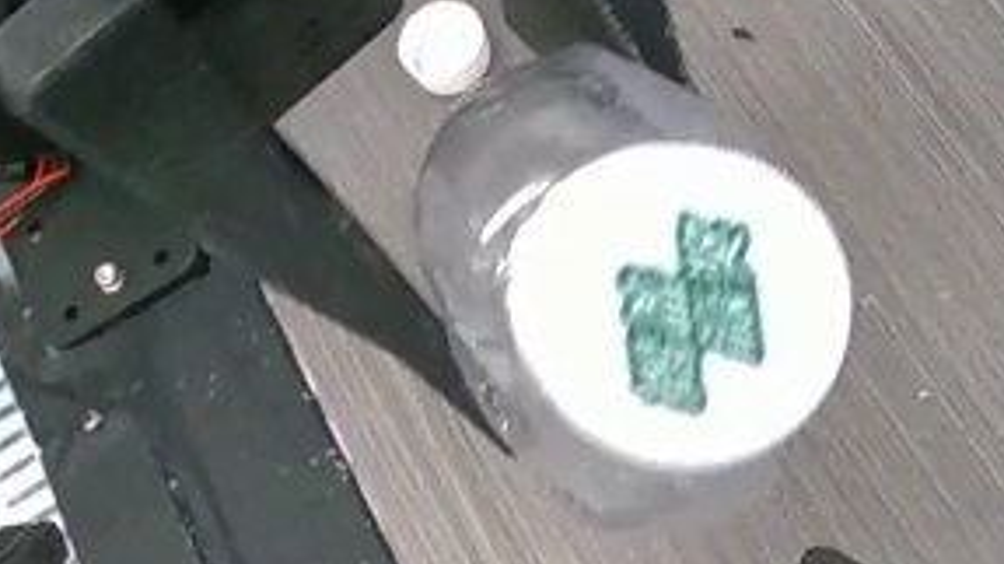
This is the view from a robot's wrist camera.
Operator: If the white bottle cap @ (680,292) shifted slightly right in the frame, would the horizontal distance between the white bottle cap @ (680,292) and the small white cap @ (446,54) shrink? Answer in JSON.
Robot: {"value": "no"}
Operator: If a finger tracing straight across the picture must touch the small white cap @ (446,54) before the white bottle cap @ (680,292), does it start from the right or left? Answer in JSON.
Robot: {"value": "left"}
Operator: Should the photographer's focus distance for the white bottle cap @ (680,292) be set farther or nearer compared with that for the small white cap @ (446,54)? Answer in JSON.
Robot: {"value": "nearer"}
